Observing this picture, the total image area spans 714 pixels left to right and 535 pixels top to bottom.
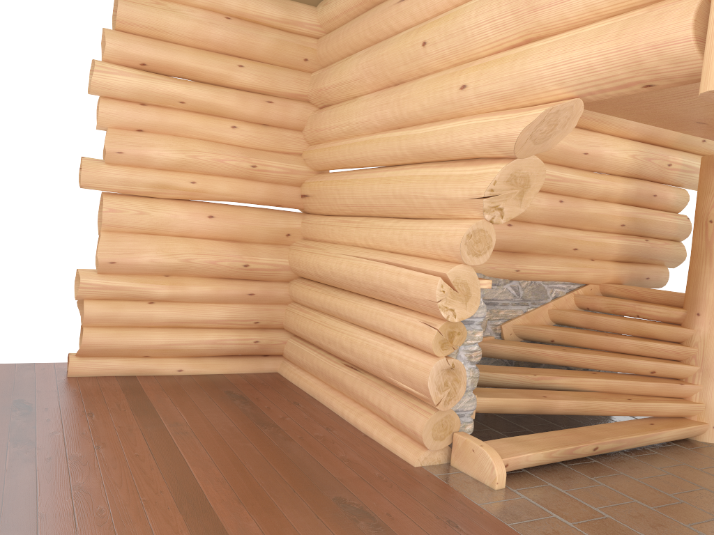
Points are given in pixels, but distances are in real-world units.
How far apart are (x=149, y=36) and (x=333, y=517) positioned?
17.2ft

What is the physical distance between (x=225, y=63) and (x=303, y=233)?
211 cm

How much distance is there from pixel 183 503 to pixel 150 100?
171 inches

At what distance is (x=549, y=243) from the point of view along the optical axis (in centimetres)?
685

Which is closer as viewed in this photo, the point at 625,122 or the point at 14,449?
the point at 14,449

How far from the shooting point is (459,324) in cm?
491

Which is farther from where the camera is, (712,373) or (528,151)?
(712,373)

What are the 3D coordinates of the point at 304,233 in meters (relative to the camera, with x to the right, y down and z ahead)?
(-0.63, -0.42, 7.44)

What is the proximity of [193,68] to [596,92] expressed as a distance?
449cm

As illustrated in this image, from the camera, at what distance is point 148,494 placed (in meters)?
3.98

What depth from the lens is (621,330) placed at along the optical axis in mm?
6736

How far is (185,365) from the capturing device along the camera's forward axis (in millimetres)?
7026

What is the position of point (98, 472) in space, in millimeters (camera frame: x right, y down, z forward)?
(-1768, 1405, 4232)

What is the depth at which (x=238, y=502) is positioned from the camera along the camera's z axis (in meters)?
3.97

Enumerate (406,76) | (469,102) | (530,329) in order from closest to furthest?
(469,102) → (406,76) → (530,329)

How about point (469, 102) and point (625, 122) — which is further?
point (625, 122)

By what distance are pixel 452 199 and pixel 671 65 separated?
1924 mm

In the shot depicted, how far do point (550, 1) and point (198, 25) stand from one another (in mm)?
4085

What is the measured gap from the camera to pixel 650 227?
7.58m

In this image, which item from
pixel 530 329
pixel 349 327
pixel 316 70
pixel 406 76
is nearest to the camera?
pixel 406 76

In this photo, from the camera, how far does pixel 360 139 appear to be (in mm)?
6201

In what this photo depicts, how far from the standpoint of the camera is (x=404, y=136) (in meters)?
5.40

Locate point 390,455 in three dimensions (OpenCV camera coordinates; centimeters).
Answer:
(27, 154, 506)
